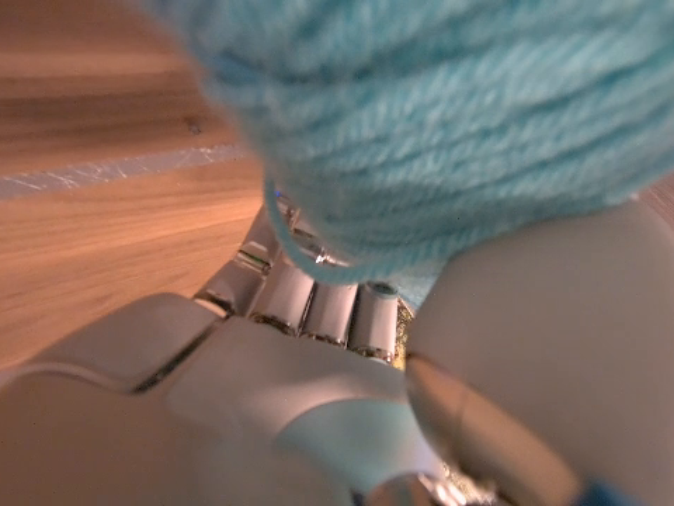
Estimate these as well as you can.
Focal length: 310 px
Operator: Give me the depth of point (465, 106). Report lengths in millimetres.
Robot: 53 mm
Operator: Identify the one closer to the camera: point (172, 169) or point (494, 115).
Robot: Point (494, 115)
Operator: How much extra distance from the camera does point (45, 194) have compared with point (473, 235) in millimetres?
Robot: 196 mm
